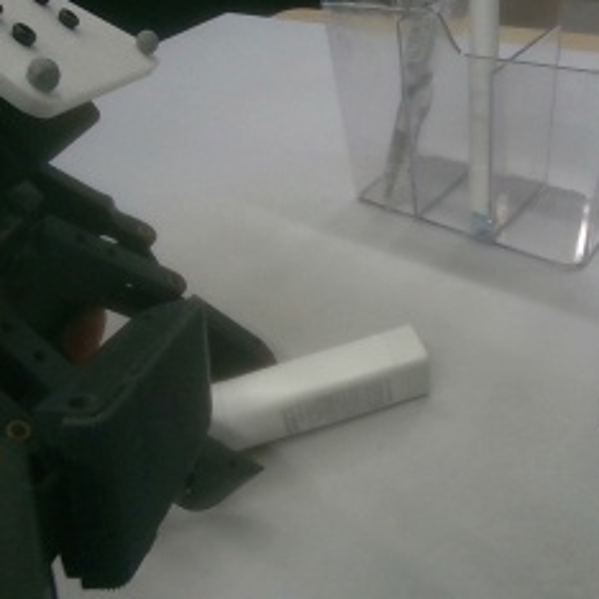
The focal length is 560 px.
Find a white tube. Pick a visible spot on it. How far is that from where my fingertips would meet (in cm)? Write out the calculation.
Where the fingertips would meet: pixel (401, 324), depth ≈ 11.2 cm
White tube: pixel (364, 375), depth ≈ 18.7 cm
Forward = object depth - fingertip depth = 18.7 - 11.2 = 7.5 cm
Right of the fingertips ≈ -0.6 cm
Down from the fingertips ≈ 2.1 cm
Total distance = √(forward² + right² + down²) = √(7.5² + (-0.6)² + 2.1²) = 7.8 cm
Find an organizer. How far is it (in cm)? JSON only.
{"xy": [495, 78], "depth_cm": 20.7}
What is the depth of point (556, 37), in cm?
23.6
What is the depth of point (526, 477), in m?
0.173
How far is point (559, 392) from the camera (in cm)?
19.4
